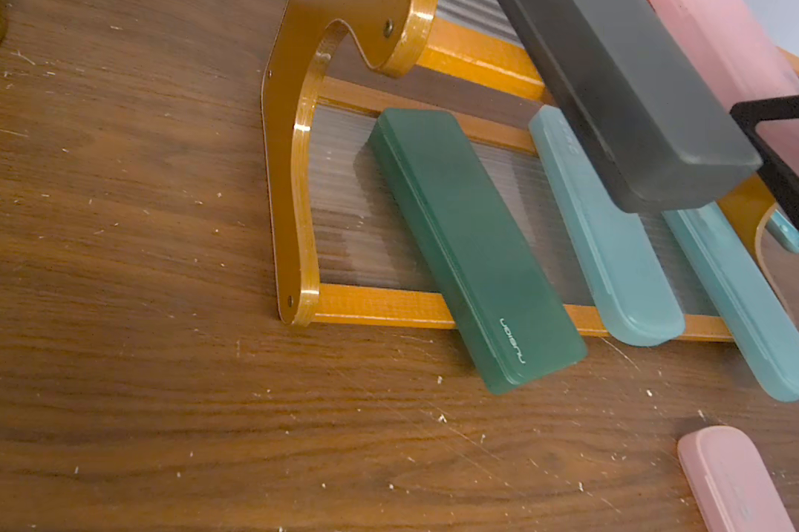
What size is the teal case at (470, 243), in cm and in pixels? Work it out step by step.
Real size ≈ 19.3 cm
Edges: (399, 109), (541, 376)
Apparent size = √((541 − 399)² + (376 − 109)²) = 302 px
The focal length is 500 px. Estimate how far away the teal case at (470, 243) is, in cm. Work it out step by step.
Distance = focal length × real size / apparent size = 500 × 19.3 / 302 = 32.0 cm
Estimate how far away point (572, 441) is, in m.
0.340
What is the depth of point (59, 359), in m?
0.237
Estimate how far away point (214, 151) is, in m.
0.331
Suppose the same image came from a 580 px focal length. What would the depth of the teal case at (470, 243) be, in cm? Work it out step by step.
Distance = focal length × real size / apparent size = 580 × 19.3 / 302 = 37.1 cm
